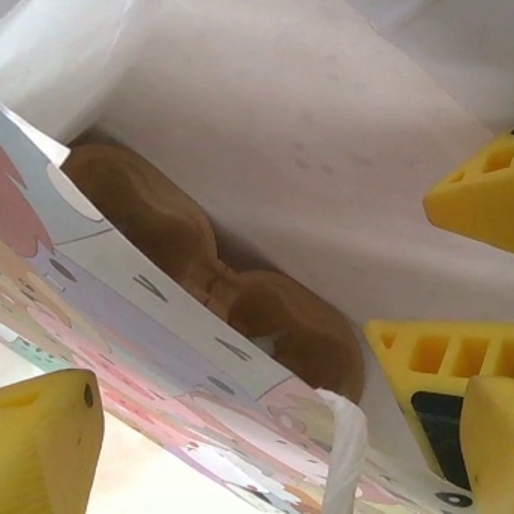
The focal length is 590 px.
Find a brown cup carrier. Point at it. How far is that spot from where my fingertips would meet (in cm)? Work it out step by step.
Where the fingertips would meet: at (282, 401), depth ≈ 9.4 cm
Brown cup carrier: at (292, 324), depth ≈ 33.6 cm
Ahead = object depth − fingertip depth = 33.6 − 9.4 = 24.2 cm
Right of the fingertips ≈ 0.8 cm
Down from the fingertips ≈ 4.4 cm
Total distance = √(ahead² + right² + down²) = √(24.2² + 0.8² + 4.4²) = 24.6 cm
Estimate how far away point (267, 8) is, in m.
0.20
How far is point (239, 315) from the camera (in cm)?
34.4
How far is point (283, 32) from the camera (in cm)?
20.3
